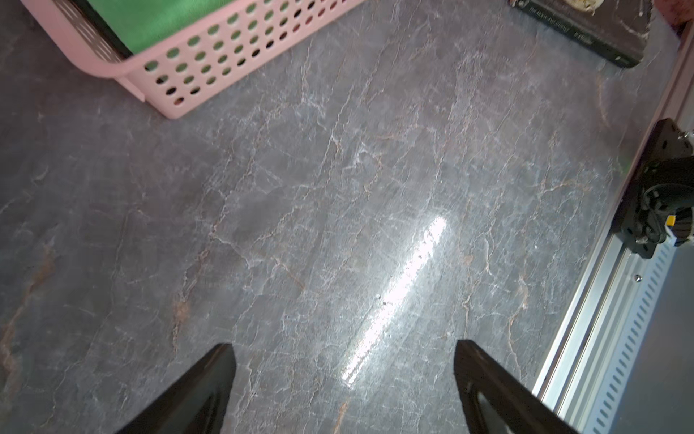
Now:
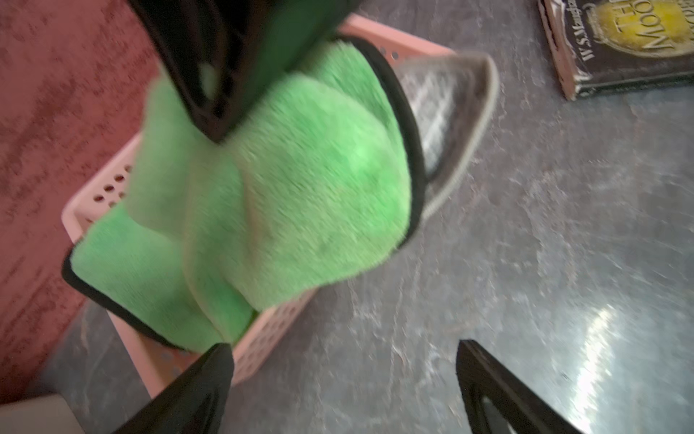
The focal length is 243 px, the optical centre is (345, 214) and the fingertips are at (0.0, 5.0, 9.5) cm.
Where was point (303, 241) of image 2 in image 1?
out of view
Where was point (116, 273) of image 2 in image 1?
out of view
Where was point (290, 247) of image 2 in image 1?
out of view
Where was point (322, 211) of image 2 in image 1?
out of view
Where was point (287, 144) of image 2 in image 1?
out of view
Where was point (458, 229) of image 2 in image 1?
[407, 64]
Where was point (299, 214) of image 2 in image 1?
out of view
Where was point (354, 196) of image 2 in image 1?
out of view
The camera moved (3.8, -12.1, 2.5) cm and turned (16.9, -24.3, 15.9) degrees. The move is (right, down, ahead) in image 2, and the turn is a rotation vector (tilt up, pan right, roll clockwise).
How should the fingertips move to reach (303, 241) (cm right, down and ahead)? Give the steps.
In image 1: out of view, so can't triangulate
Depth by eye ≈ 10.5 cm
Right of the camera = (x - centre x) * depth / focal length = (303 - 345) * 10.5 / 243 = -1.8 cm
Down from the camera = (y - centre y) * depth / focal length = (241 - 214) * 10.5 / 243 = 1.2 cm
From the fingertips = (right, down, depth) - fingertips = (-1.8, 1.2, 10.5) - (0.0, 5.0, 9.5) = (-1.8, -3.8, 1.0) cm
Between the fingers? no
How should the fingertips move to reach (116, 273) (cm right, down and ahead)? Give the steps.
In image 1: out of view, so can't triangulate
Depth by eye ≈ 18.0 cm
Right of the camera ≈ -17.0 cm
Down from the camera ≈ 4.1 cm
From the fingertips = (right, down, depth) - fingertips = (-17.0, 4.1, 18.0) - (0.0, 5.0, 9.5) = (-17.0, -0.9, 8.5) cm
Between the fingers? no
